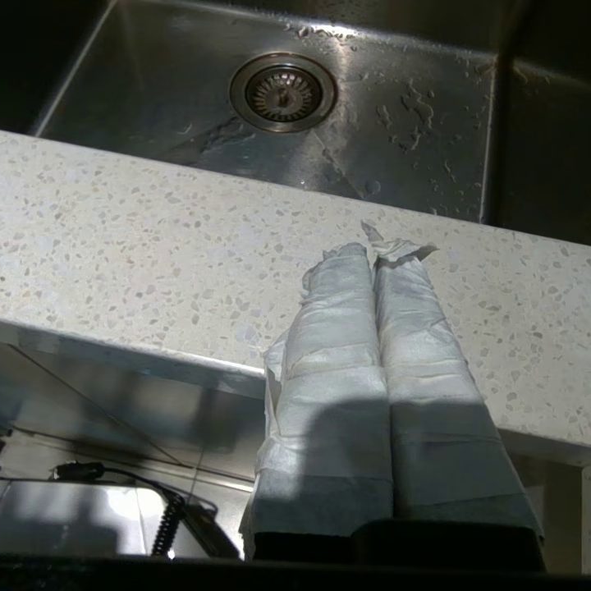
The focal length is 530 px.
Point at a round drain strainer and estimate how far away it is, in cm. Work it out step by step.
Pixel: (284, 93)
Edge pixels: (231, 92), (335, 92)
Span in the image = 335 − 231 = 104 px
Actual span ≈ 11.8 cm
Distance = focal length × actual span / span in the image = 530 × 11.8 / 104 = 60.1 cm
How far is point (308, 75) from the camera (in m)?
0.614
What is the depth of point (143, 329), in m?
0.224
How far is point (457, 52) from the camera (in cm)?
63.0
